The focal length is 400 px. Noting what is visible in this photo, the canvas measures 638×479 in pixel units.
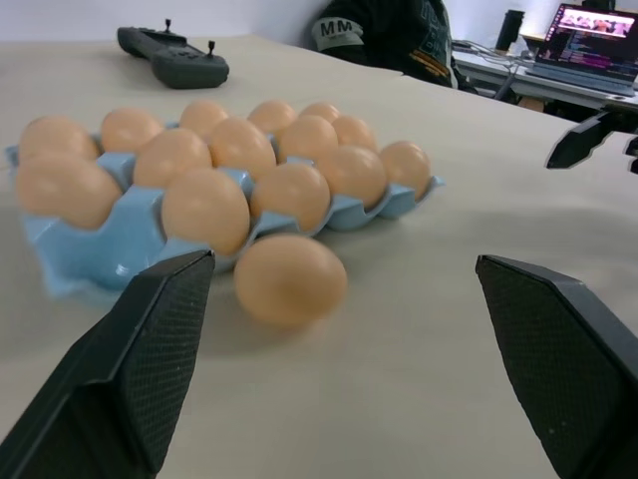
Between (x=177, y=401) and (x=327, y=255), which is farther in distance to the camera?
(x=327, y=255)

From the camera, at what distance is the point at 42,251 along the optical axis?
154 millimetres

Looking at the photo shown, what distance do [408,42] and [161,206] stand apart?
0.95m

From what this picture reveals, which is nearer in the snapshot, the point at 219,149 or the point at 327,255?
the point at 327,255

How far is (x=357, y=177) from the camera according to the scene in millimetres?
220

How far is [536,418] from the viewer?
7.5 centimetres

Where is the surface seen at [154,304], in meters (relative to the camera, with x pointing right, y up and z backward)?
(-0.028, -0.011, -0.068)

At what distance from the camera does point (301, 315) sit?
161 millimetres

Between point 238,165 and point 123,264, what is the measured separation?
0.08 meters

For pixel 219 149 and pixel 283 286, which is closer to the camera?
pixel 283 286

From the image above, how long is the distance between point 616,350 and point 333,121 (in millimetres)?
265

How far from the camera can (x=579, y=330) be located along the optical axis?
64 millimetres

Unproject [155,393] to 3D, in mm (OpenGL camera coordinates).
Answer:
(-28, -27, -67)

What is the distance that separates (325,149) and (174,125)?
0.10 meters

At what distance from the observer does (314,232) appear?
0.21 metres

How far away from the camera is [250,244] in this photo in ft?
0.60

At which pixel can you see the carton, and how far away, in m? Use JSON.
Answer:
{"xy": [95, 254], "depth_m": 0.171}

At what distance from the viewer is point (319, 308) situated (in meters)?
0.16
